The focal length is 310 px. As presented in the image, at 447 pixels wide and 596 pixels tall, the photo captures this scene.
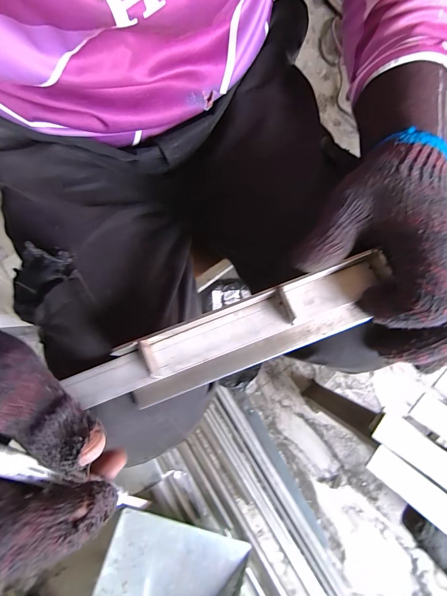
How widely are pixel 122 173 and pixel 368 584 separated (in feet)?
2.729

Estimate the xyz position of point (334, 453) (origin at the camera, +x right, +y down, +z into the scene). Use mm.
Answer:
(234, 328, 646)

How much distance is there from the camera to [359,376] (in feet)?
2.215

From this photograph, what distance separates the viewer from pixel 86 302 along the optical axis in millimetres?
235

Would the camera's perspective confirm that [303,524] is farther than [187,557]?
Yes

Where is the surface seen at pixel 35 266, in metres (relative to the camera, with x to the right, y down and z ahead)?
(-0.159, -0.026, 0.259)

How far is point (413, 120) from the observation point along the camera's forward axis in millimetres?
223

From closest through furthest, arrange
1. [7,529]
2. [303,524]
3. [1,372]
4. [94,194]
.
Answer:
[7,529], [1,372], [94,194], [303,524]

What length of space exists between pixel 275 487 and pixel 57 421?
61.7cm

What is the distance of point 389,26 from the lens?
0.240 metres

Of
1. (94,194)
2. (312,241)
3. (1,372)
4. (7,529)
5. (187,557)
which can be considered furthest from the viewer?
(187,557)

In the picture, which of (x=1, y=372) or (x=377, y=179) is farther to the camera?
(x=377, y=179)

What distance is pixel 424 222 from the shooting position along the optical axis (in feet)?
0.631

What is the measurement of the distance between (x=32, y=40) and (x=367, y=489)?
2.682 ft

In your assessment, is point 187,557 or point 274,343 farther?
point 187,557

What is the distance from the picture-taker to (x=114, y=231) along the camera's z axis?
0.266m

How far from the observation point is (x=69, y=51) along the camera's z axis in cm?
20.6

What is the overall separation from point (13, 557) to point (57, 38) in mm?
275

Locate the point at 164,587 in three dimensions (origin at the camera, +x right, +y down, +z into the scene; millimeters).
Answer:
(-106, 517, 548)

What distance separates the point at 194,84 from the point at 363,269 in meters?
0.209

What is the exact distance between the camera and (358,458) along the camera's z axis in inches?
25.21

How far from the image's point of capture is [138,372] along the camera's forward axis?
0.708 ft

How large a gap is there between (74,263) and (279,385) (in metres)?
0.541
